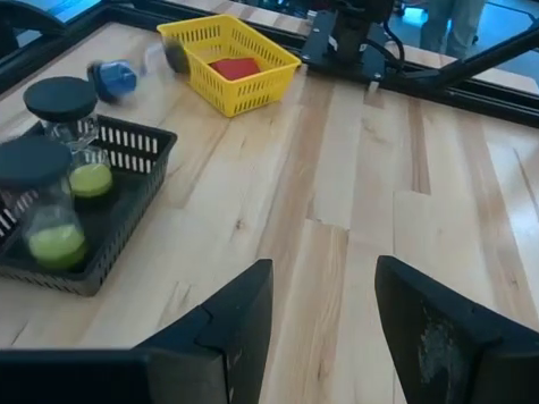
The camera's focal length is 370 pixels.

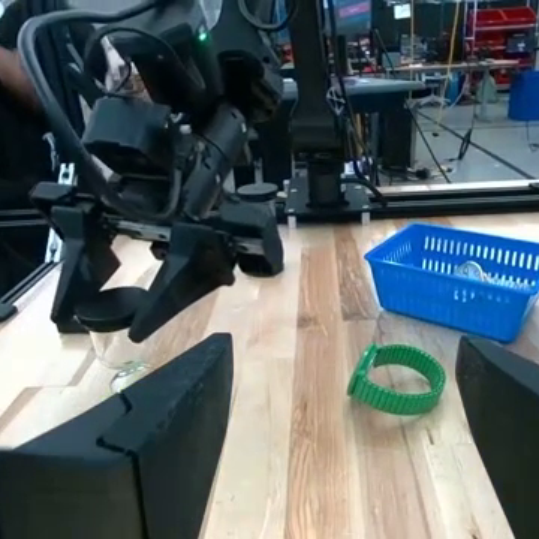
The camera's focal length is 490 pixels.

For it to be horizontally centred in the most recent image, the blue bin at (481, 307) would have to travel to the left.
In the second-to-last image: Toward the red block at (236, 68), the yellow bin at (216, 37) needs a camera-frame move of 0.036 m to the right, 0.060 m down and 0.043 m back.
